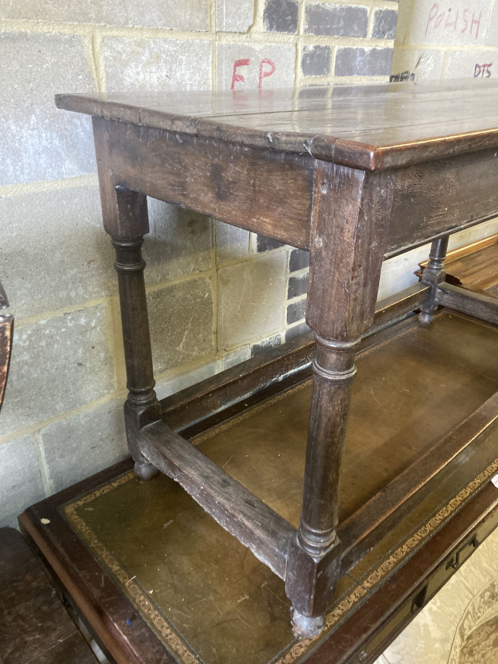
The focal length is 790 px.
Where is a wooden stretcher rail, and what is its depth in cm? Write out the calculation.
Position in the image: (220, 495)
Edge pixels: (143, 427), (287, 555)
Span in pixels = sqrt((287 - 143)^2 + (555 - 427)^2) = 193 px
True span ≈ 35.5 cm
Distance = focal length * true span / span in pixels = 790 * 35.5 / 193 = 145.3 cm
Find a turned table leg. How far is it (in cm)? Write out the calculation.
Position in the image: (335, 368)
Edge pixels: (305, 636), (355, 172)
Span in pixels = sqrt((355 - 305)^2 + (636 - 172)^2) = 467 px
True span ≈ 68.5 cm
Distance = focal length * true span / span in pixels = 790 * 68.5 / 467 = 115.9 cm
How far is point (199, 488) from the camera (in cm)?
148.7
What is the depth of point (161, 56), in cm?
154.8
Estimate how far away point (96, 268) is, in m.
1.593
